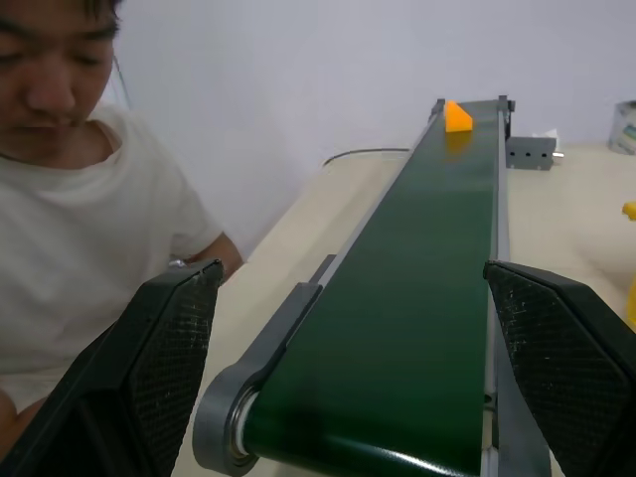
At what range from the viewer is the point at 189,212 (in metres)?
0.668

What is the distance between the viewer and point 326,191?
1.860ft

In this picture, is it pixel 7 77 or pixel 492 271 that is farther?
pixel 7 77

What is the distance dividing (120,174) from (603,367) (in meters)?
0.567

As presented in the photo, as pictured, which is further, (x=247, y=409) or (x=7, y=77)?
(x=7, y=77)

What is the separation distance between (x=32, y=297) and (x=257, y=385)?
437 millimetres

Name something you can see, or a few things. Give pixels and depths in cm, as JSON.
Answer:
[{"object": "white shirt", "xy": [88, 239], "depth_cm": 49.6}]

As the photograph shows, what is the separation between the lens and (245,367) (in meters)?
0.152

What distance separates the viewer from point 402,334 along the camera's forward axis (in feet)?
0.524

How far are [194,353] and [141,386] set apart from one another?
2.3 centimetres

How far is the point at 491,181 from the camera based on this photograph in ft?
1.038

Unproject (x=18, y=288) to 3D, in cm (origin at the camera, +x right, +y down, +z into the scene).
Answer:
(-34.2, 5.5, 44.0)

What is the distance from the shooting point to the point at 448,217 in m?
0.264

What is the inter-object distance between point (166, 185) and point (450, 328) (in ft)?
1.847

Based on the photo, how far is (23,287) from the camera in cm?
44.4

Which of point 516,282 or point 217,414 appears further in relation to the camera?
point 217,414

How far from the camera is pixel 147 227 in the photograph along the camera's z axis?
0.581 metres

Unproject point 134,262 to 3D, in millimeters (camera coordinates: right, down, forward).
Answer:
(-271, 33, 573)
